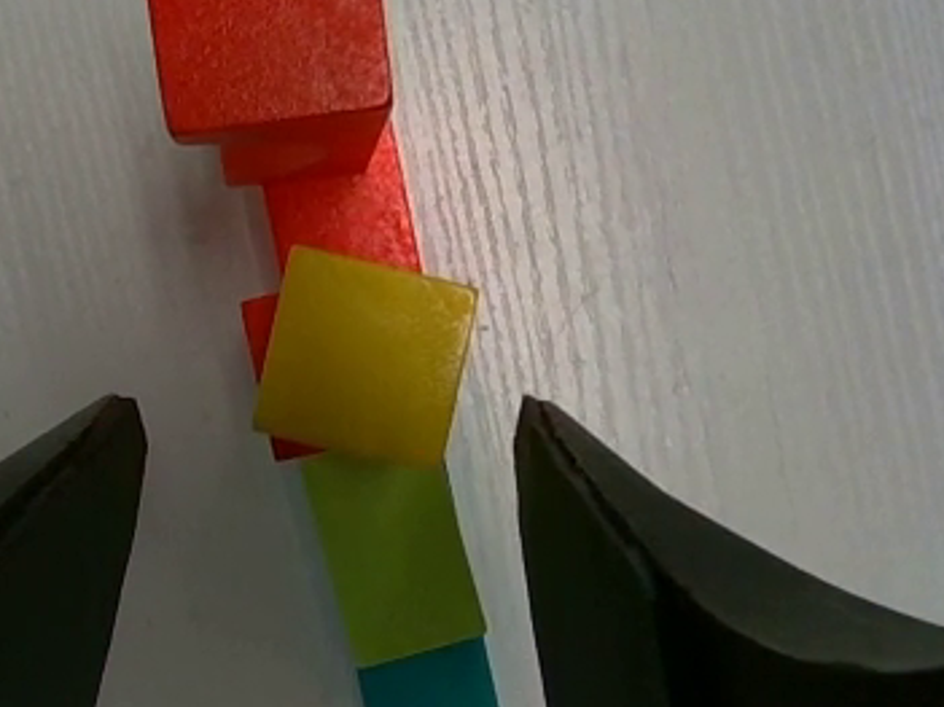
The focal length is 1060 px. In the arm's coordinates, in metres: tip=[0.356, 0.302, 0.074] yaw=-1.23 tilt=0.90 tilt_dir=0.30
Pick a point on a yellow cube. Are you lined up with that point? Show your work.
Yellow cube: at (367, 340)
Spot straight below the gripper: (327, 426)
Gap right in the picture ≈ 0.005 m
Gap up in the picture ≈ 0.012 m
Picture right, in the arm's axes = (cos(yaw), sin(yaw)) = (cos(-1.23), sin(-1.23)) = (0.334, -0.942)
Picture up, in the arm's axes = (-sin(yaw), cos(yaw)) = (0.942, 0.334)
Move = gap right × picture right + gap up × picture up = 0.005 × (0.334, -0.942) + 0.012 × (0.942, 0.334) = (0.013, -0.001) m
Goal = tip + move = (0.356, 0.302) + (0.013, -0.001) = (0.369, 0.301) m
Distance to move = √(0.013² + (-0.001)²) = 0.013 m
Lined up (within 0.02 m)? 0.013 < 0.02, so yes
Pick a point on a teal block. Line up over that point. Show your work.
Teal block: at (434, 697)
Spot straight below the gripper: (327, 426)
Gap right in the picture ≈ 0.021 m
Gap up in the picture ≈ -0.056 m
Picture right, in the arm's axes = (cos(yaw), sin(yaw)) = (cos(-1.23), sin(-1.23)) = (0.334, -0.942)
Picture up, in the arm's axes = (-sin(yaw), cos(yaw)) = (0.942, 0.334)
Move = gap right × picture right + gap up × picture up = 0.021 × (0.334, -0.942) + (-0.056) × (0.942, 0.334) = (-0.046, -0.038) m
Goal = tip + move = (0.356, 0.302) + (-0.046, -0.038) = (0.310, 0.264) m
Distance to move = √((-0.046)² + (-0.038)²) = 0.060 m
Already lined up (within 0.02 m)? 0.060 ≥ 0.02, so no
